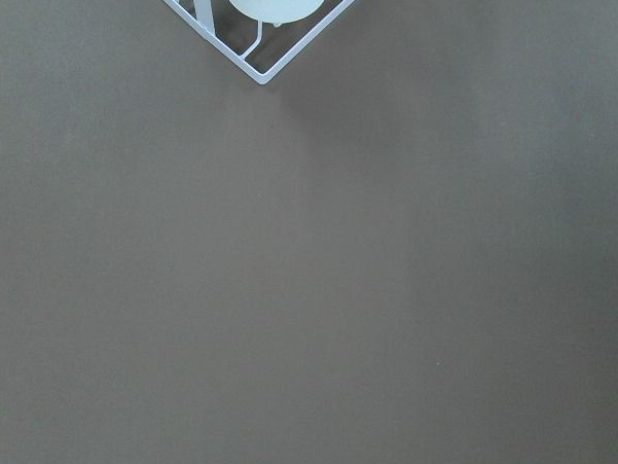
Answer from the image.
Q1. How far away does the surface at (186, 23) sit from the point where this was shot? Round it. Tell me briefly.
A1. Somewhere near 41 cm.

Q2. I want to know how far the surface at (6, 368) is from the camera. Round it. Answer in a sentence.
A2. It's about 33 cm away.

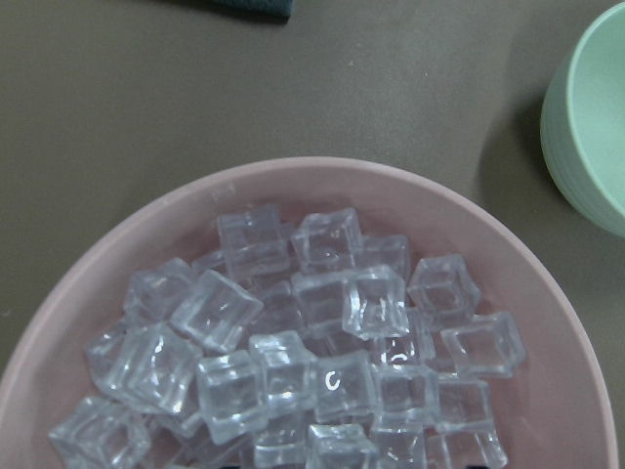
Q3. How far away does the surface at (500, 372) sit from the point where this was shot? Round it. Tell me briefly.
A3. Somewhere near 18 cm.

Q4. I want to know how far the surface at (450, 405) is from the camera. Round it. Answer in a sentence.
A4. It's about 18 cm away.

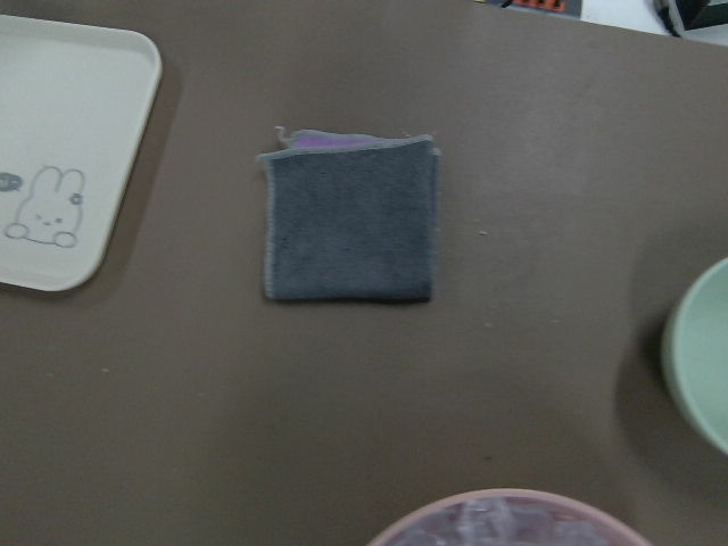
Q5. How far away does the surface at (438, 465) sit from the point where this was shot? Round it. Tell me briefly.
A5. Somewhere near 35 cm.

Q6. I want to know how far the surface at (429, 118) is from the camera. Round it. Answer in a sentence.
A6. It's about 41 cm away.

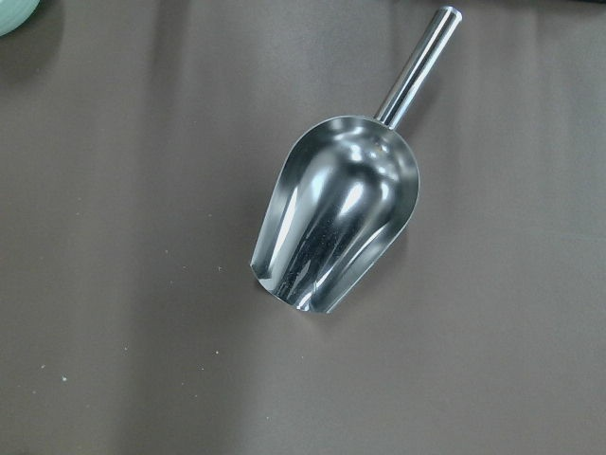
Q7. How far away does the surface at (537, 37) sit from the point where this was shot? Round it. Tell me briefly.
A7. Somewhere near 35 cm.

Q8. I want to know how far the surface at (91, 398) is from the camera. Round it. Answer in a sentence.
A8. It's about 33 cm away.

